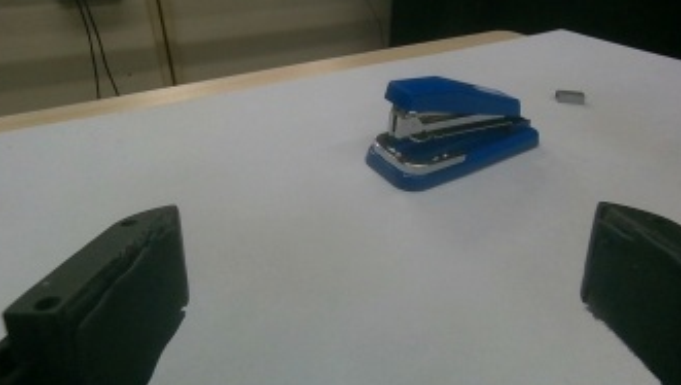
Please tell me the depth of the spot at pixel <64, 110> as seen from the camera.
437 mm
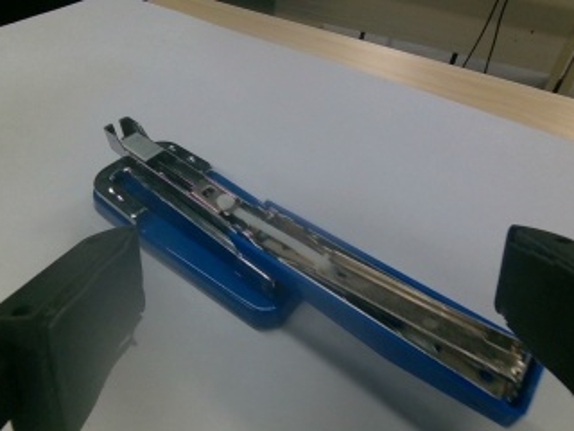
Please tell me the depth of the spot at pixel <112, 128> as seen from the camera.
200 mm
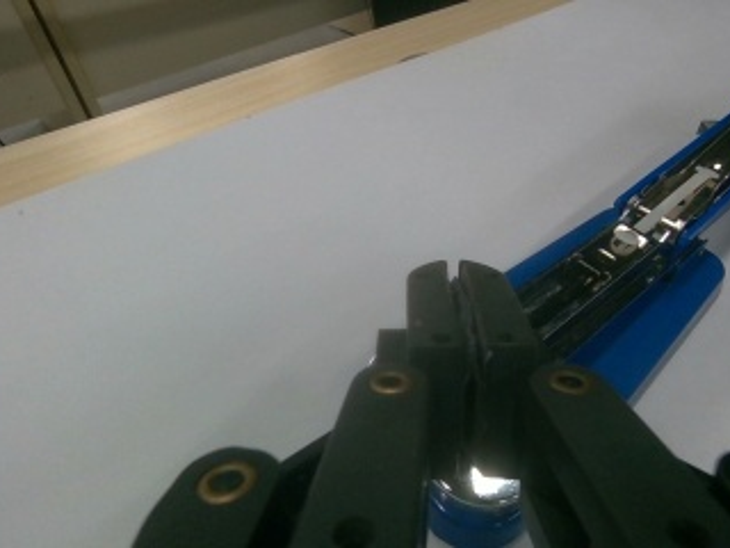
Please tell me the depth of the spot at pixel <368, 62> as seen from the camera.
362 mm
